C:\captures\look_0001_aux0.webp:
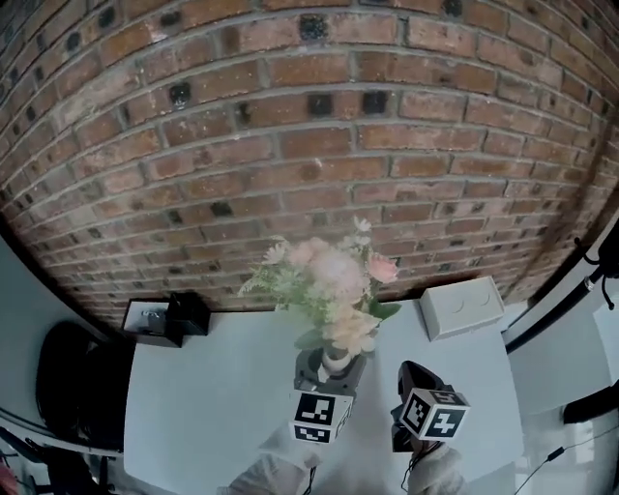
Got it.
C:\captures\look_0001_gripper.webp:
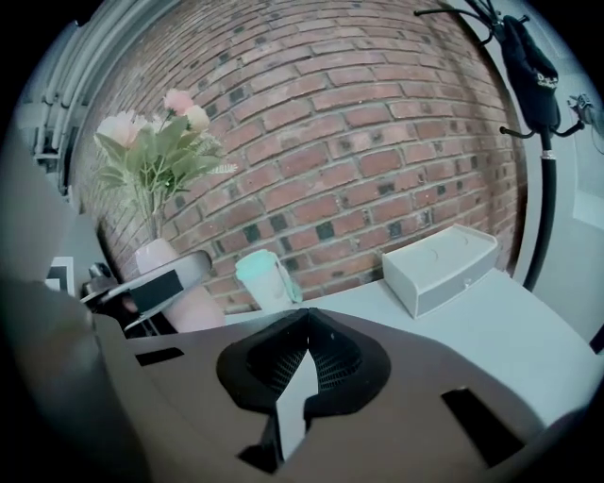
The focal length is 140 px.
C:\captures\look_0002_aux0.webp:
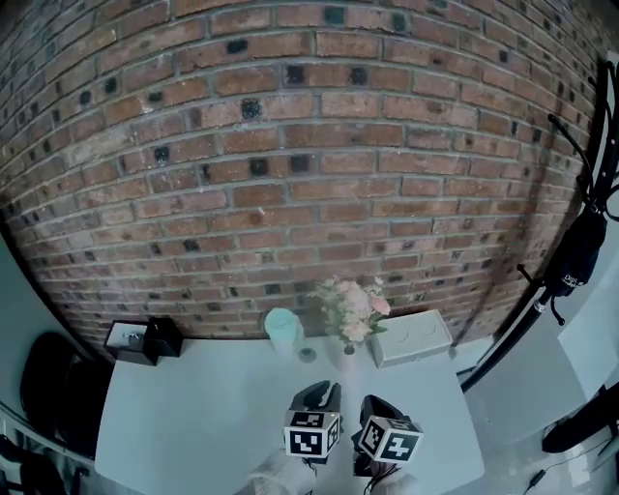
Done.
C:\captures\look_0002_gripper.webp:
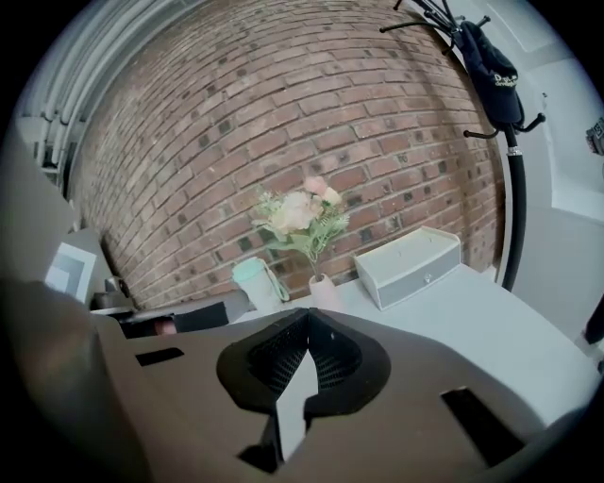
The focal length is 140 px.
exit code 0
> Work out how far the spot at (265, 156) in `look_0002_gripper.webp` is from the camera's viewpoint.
Roughly 35.2 cm.
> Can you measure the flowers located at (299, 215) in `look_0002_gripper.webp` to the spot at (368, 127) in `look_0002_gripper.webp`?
Roughly 35.5 cm.
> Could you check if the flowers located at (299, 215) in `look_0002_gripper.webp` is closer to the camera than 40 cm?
Yes.
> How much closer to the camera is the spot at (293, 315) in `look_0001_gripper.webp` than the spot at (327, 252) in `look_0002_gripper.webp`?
33.3 cm.
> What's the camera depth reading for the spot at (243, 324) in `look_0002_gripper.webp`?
Roughly 8.1 cm.
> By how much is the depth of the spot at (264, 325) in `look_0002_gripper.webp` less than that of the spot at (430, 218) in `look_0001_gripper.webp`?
24.3 cm.
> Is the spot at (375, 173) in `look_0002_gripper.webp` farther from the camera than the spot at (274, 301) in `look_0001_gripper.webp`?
Yes.
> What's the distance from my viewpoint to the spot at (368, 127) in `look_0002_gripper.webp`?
Roughly 32.7 cm.
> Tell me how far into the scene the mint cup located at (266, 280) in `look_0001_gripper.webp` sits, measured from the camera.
Roughly 27.8 cm.
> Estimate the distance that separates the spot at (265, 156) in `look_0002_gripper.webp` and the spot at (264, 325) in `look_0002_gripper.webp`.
Roughly 40.5 cm.
